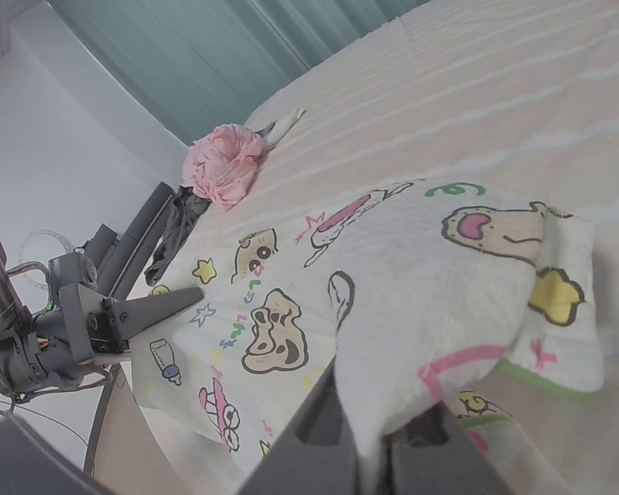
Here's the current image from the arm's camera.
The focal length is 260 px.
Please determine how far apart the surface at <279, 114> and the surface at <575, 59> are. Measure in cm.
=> 89.3 centimeters
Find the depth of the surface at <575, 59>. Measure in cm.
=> 13.5 centimeters
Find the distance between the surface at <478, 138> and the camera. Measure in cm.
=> 19.3 centimeters
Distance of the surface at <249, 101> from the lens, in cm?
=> 181.1 centimeters
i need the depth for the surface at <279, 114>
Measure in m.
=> 0.885 meters
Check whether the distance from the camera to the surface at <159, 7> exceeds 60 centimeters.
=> yes
